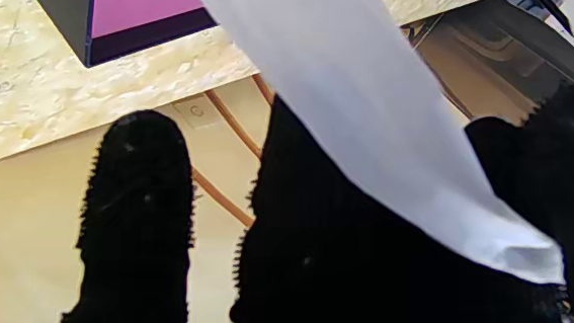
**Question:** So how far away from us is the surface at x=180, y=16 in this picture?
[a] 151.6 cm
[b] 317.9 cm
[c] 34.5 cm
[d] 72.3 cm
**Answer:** [c]

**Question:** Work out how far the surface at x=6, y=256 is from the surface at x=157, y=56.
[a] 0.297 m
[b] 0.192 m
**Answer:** [b]

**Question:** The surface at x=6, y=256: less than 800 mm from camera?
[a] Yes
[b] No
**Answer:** [a]

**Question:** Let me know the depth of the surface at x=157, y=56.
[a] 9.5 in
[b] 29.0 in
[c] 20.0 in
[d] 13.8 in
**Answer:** [c]

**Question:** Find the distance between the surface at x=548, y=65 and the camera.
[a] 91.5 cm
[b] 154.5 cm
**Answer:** [a]

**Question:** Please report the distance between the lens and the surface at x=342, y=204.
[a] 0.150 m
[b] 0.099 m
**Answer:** [b]

